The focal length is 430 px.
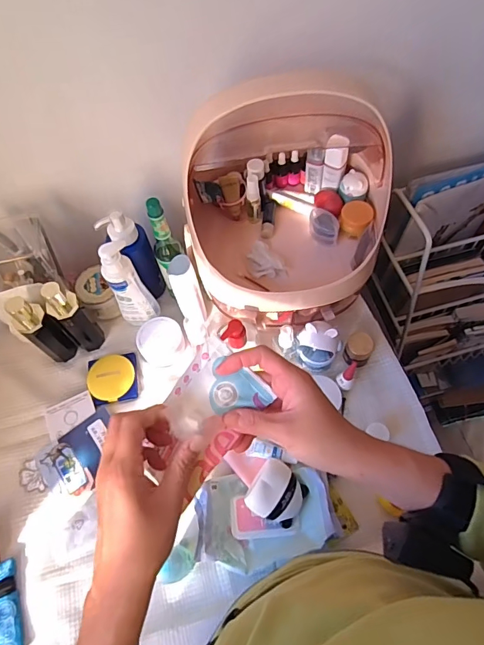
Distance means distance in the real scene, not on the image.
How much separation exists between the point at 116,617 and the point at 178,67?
63.1 cm

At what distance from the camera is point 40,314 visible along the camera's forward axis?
67.0 centimetres

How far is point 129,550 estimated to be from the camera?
1.034ft

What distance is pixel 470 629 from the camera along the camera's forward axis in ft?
0.823

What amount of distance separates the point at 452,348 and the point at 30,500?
0.927m

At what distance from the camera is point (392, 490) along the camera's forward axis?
356 millimetres

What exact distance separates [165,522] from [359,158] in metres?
0.586

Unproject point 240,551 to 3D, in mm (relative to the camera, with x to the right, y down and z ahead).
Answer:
(-2, 310, 600)

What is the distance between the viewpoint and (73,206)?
28.40 inches

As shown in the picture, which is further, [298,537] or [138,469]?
[298,537]

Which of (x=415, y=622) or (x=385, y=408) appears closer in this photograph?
(x=415, y=622)

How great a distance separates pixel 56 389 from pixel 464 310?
89.8cm

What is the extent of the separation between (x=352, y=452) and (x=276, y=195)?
481 mm

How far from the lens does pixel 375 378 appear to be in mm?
712

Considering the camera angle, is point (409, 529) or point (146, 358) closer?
point (409, 529)

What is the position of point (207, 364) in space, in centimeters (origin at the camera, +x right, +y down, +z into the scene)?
(-3.1, 3.8, 39.2)

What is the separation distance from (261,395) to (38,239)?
1.601 feet

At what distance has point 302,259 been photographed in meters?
0.688

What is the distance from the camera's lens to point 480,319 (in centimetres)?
103.3

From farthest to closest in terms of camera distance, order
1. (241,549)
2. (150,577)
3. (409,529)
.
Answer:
(241,549) > (409,529) > (150,577)

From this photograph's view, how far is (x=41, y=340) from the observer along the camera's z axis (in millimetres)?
704

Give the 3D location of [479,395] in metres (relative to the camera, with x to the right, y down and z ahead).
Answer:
(0.710, 0.217, 1.296)

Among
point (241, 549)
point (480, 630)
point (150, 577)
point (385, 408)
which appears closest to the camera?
point (480, 630)
